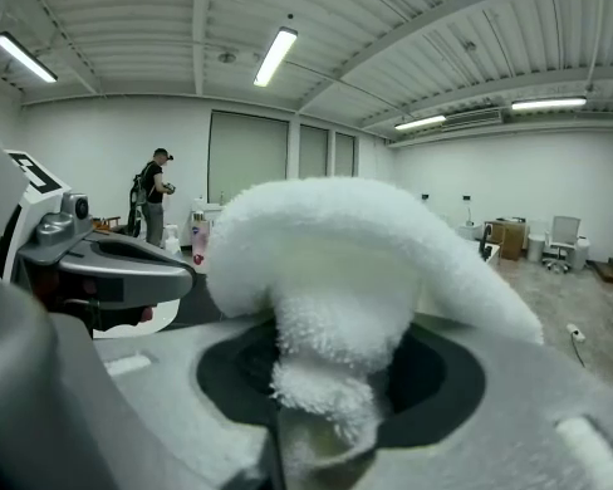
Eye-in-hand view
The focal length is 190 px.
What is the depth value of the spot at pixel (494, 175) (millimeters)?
2734 millimeters
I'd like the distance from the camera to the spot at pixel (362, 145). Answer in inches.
180 inches
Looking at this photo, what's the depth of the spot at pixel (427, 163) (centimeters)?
416 centimeters
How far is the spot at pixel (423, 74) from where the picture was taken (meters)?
1.82 meters
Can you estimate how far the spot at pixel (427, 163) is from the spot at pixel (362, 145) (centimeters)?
189 centimeters
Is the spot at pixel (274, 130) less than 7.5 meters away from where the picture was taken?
yes
